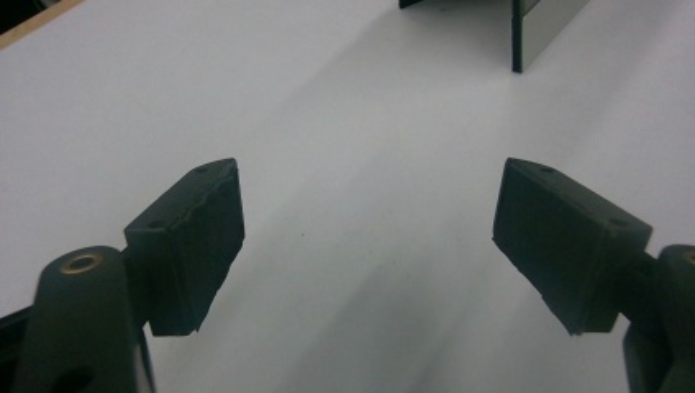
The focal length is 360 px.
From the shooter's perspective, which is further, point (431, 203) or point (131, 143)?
point (131, 143)

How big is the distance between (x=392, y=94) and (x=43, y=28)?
0.328 m

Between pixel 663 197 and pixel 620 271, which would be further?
pixel 663 197

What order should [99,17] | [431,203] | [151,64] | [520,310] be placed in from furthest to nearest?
[99,17], [151,64], [431,203], [520,310]

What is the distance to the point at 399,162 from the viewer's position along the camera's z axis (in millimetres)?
165

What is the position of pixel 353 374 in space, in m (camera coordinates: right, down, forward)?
(0.003, 0.060, 0.120)

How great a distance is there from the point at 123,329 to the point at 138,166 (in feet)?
0.541

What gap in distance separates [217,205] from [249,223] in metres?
0.074

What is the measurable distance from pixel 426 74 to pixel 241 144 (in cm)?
10.7

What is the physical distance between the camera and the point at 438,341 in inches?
4.74

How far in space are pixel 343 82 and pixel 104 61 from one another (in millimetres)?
191

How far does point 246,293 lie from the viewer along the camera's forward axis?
0.466 feet

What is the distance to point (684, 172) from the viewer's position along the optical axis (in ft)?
0.453

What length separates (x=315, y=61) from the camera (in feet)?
0.709

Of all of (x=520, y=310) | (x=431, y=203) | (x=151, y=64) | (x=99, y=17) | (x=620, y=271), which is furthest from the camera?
(x=99, y=17)

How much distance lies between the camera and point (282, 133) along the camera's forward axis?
188mm

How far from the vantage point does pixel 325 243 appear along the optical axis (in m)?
0.148

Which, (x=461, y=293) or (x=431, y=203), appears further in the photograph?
(x=431, y=203)

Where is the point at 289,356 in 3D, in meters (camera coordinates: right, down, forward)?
(-0.020, 0.057, 0.126)

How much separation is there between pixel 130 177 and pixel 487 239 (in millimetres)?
181

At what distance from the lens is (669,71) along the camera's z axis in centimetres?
16.7

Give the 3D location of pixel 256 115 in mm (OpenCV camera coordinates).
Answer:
(-50, -45, 199)

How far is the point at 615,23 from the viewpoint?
190mm
